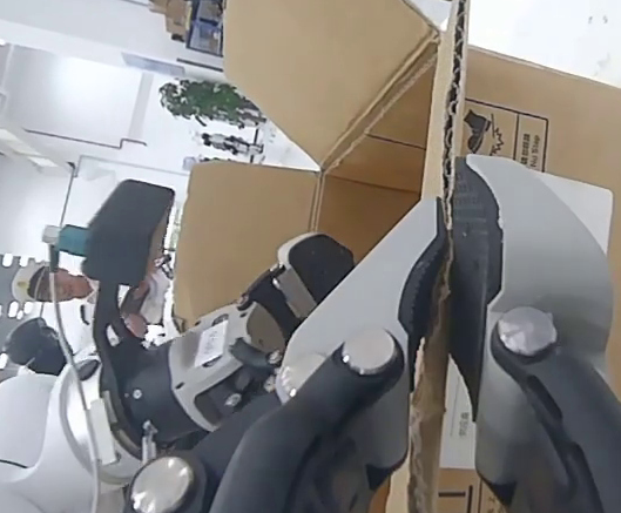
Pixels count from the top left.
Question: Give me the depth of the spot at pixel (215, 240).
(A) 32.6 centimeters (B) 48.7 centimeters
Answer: B

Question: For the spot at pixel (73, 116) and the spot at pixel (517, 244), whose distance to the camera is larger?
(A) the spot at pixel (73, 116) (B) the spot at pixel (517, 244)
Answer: A

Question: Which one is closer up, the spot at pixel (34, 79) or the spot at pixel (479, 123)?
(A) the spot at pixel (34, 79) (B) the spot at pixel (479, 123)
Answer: B

